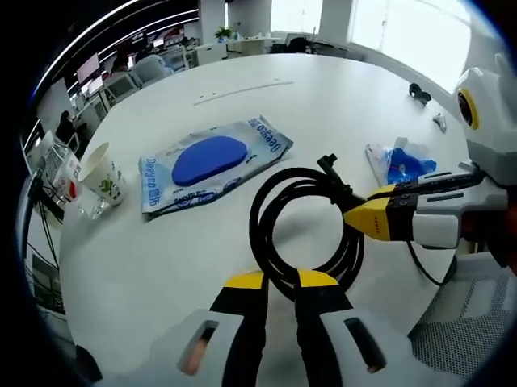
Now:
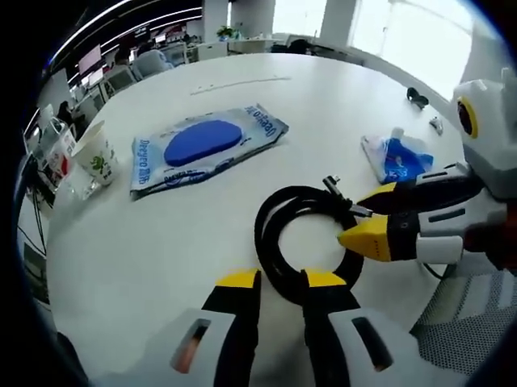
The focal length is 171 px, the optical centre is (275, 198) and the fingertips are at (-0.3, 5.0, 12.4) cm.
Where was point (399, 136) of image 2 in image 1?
[402, 145]
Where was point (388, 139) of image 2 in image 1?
[392, 150]
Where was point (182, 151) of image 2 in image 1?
[189, 171]
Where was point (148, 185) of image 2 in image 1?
[159, 207]
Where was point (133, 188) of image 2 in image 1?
[145, 210]
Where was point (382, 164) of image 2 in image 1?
[385, 176]
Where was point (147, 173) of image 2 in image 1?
[157, 194]
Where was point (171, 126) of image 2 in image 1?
[176, 143]
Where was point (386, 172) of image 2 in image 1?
[389, 182]
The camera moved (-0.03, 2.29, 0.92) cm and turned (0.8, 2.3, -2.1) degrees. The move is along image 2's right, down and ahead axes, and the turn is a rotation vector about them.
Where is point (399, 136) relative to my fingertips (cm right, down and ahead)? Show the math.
Same point in image 1: (402, 145)
Lens distortion: too large to triangulate
Depth by eye ~ 19.0 cm
Right of the camera ~ 18.2 cm
Down from the camera ~ -9.1 cm
From the fingertips = (right, down, depth) - fingertips = (18.2, -9.1, 19.0) - (-0.3, 5.0, 12.4) = (18.5, -14.1, 6.6) cm
Is that point where the fingertips would close? no
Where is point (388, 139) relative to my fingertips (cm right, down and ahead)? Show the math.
Same point in image 1: (392, 150)
Lens distortion: too large to triangulate
Depth by eye ~ 18.9 cm
Right of the camera ~ 15.7 cm
Down from the camera ~ -8.2 cm
From the fingertips = (right, down, depth) - fingertips = (15.7, -8.2, 18.9) - (-0.3, 5.0, 12.4) = (16.0, -13.2, 6.5) cm
Is that point where the fingertips would close? no
